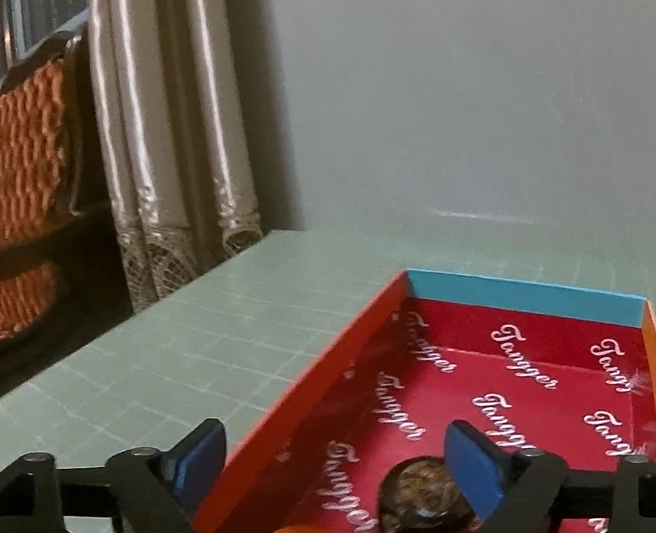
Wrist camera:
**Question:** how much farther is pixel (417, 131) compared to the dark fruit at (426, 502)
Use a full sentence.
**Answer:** The range offset of pixel (417, 131) beyond the dark fruit at (426, 502) is 40.8 centimetres.

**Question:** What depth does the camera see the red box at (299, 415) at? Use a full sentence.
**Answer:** Along the camera's viewing axis, the red box at (299, 415) is 21.9 centimetres out.

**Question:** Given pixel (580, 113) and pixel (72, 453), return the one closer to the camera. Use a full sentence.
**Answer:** Of the two, pixel (580, 113) and pixel (72, 453), the one nearest the camera is pixel (72, 453).

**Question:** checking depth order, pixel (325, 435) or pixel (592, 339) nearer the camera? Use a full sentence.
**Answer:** Of pixel (325, 435) and pixel (592, 339), the one in front from the camera's view is pixel (325, 435).

